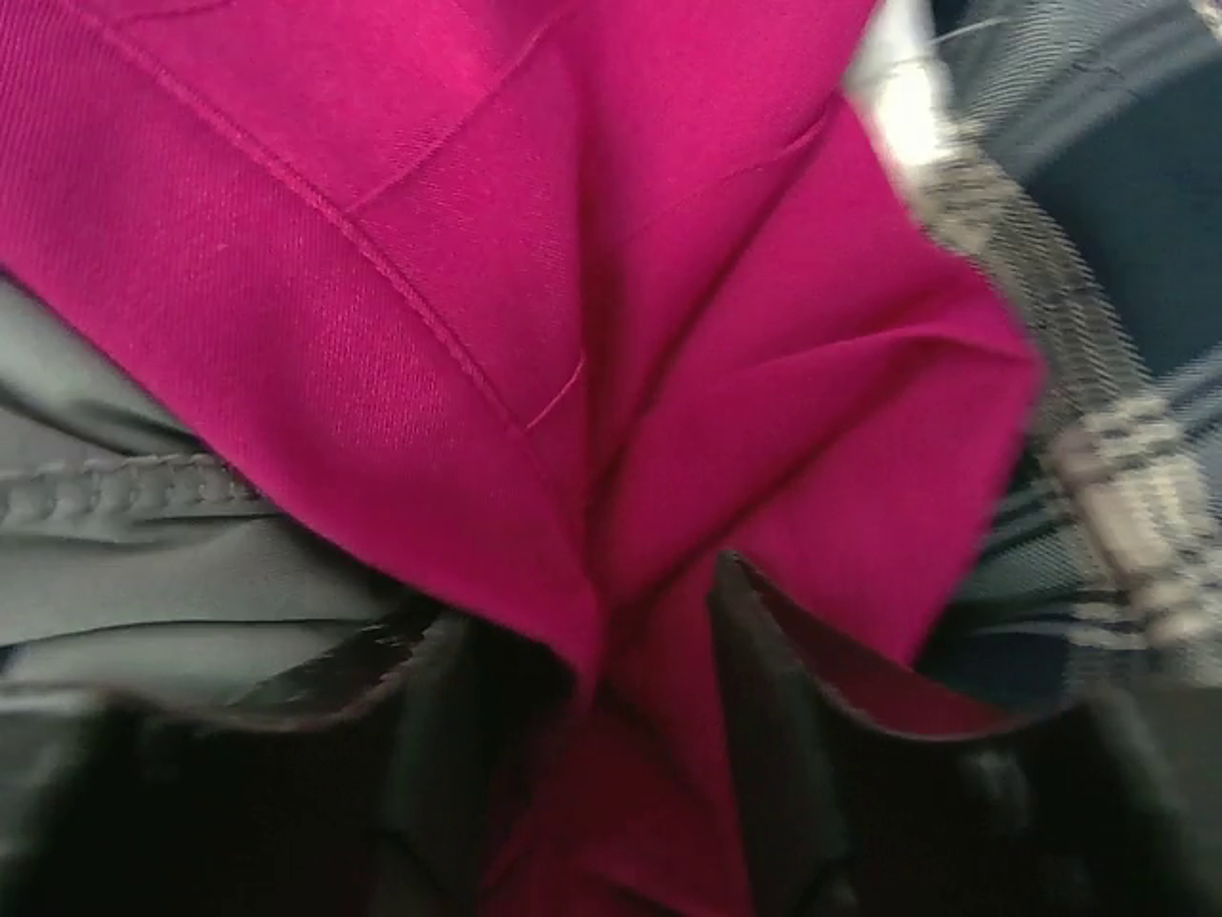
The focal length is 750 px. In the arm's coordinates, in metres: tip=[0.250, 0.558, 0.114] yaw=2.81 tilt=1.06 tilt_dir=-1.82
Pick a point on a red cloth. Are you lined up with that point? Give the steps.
Red cloth: at (558, 300)
Going straight down, the gripper lands at: (609, 564)
Error right in the picture ~ -0.003 m
Error up in the picture ~ 0.042 m
Picture right, in the arm's axes = (cos(yaw), sin(yaw)) = (cos(2.81), sin(2.81)) = (-0.946, 0.326)
Picture up, in the arm's axes = (-sin(yaw), cos(yaw)) = (-0.326, -0.946)
Move = error right * picture right + error up * picture up = -0.003 * (-0.946, 0.326) + 0.042 * (-0.326, -0.946) = (-0.011, -0.041) m
Goal = tip + move = (0.250, 0.558) + (-0.011, -0.041) = (0.239, 0.517) m
Length of the move = sqrt((-0.011)**2 + (-0.041)**2) = 0.042 m
Lined up (within 0.02 m)? 0.042 >= 0.02, so no
